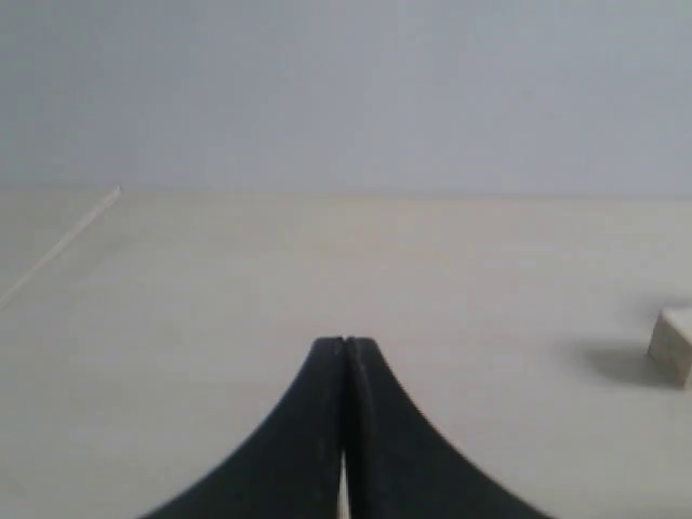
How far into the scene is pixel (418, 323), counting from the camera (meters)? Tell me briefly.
The range from the camera to pixel (418, 323) is 0.489 m.
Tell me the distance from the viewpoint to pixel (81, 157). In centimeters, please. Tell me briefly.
Relative to the camera, pixel (81, 157) sits at a depth of 70.7 cm.
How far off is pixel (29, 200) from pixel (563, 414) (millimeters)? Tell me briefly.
Pixel (563, 414) and pixel (29, 200) are 727 mm apart.
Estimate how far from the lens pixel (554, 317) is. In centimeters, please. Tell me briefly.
From where the picture was taken, pixel (554, 317) is about 49.3 cm away.
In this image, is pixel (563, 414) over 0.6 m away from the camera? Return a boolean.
false
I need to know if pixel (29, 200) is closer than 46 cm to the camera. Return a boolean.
false
